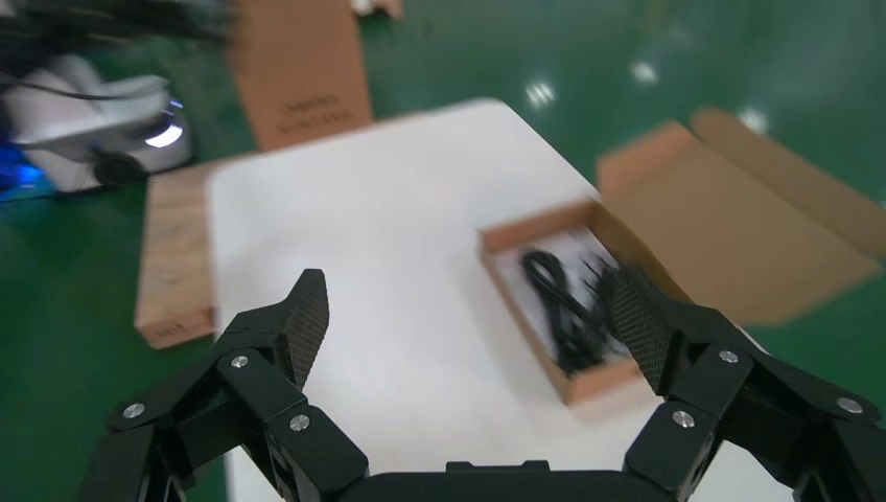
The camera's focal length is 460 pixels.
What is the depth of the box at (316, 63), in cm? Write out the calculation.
Actual span ≈ 39.8 cm
Edges: (235, 80), (362, 54)
Span in pixels = √((362 − 235)² + (80 − 54)²) = 130 px
Distance from the camera = focal length × actual span / span in pixels = 460 × 39.8 / 130 = 140.8 cm
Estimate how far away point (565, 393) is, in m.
0.48
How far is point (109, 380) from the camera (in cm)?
141.0
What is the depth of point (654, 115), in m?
2.19
